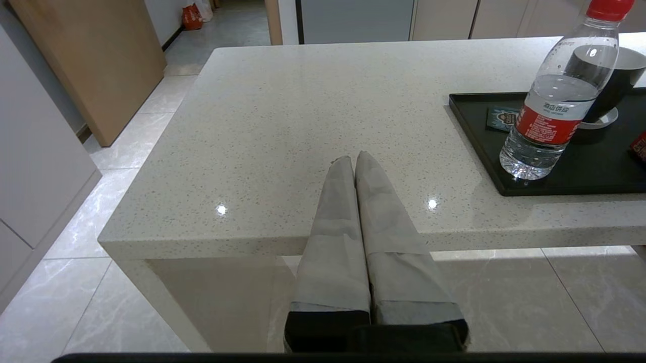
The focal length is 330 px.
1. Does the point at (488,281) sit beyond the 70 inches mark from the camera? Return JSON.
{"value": false}
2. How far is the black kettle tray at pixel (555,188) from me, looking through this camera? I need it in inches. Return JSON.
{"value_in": 16.0}
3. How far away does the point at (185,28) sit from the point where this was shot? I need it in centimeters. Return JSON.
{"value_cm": 375.3}
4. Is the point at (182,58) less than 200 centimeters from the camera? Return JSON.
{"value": false}
